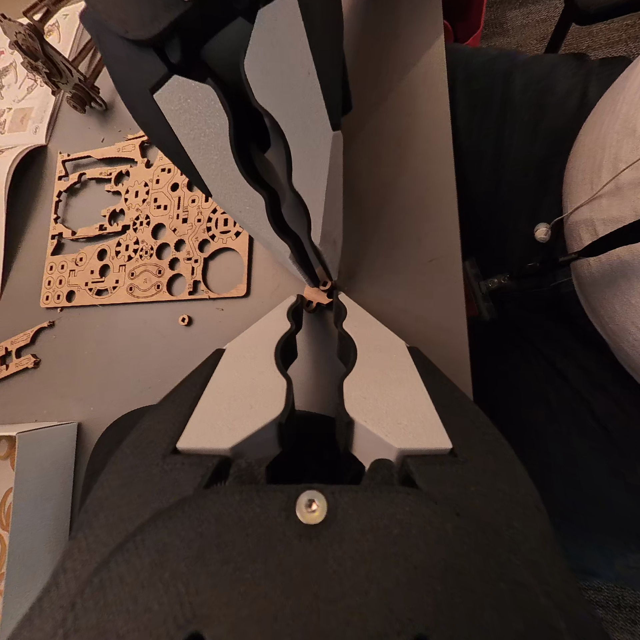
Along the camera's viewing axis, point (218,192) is 121mm out.
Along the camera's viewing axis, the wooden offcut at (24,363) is 206mm out.
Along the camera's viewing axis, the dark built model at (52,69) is 206mm out.
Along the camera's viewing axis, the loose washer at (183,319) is 179mm out.
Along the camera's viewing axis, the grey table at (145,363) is 182mm out.
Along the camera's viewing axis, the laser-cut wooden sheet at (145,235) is 195mm out.
